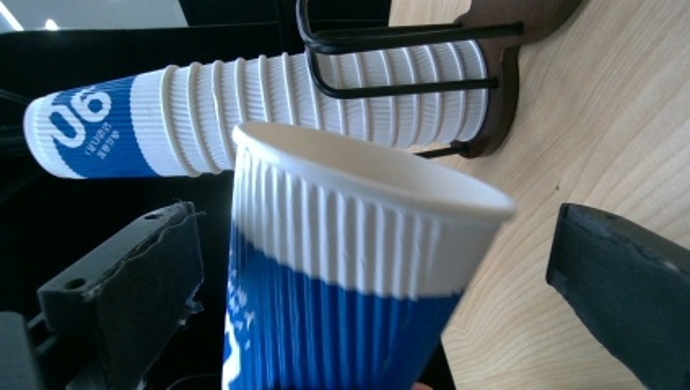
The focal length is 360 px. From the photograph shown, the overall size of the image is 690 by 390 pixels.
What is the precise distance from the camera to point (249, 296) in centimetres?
7.7

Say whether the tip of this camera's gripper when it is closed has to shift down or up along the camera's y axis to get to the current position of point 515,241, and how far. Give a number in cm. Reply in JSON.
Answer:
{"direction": "down", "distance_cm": 2.7}

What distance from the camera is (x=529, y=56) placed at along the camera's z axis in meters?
0.21

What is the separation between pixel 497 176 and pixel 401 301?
22.7 cm

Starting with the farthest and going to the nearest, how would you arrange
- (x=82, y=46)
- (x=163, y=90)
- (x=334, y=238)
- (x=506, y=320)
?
(x=82, y=46), (x=506, y=320), (x=163, y=90), (x=334, y=238)

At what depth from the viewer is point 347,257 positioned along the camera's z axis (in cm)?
6.3

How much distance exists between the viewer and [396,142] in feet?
0.83

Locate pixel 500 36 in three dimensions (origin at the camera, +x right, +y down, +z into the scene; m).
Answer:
(0.088, -0.089, 0.198)

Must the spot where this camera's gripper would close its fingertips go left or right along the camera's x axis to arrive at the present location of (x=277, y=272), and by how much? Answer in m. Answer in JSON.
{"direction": "left", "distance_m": 0.022}

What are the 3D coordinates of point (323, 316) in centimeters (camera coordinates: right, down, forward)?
(-0.4, 2.4, 6.8)

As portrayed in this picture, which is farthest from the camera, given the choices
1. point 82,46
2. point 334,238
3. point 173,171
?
point 82,46

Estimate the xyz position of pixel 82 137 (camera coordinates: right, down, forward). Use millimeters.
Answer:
(-164, -36, 221)

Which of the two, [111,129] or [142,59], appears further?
[142,59]

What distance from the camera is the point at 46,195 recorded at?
1.26 metres

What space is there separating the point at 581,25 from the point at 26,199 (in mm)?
1619

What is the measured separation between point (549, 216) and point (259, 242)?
0.662 ft

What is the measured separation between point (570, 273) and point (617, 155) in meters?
0.10

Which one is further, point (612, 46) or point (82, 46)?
point (82, 46)

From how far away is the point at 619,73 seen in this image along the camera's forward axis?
155mm

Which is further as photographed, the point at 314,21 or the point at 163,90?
the point at 314,21

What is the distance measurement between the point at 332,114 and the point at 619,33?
149 mm

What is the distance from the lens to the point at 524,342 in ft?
0.85

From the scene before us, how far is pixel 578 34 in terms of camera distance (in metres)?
0.17

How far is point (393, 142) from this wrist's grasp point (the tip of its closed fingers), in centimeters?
14.8

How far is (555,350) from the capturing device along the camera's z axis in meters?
0.23

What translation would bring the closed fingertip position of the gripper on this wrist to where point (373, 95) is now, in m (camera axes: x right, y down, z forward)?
(0.009, -0.068, 0.106)

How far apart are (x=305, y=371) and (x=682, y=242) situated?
0.511 feet
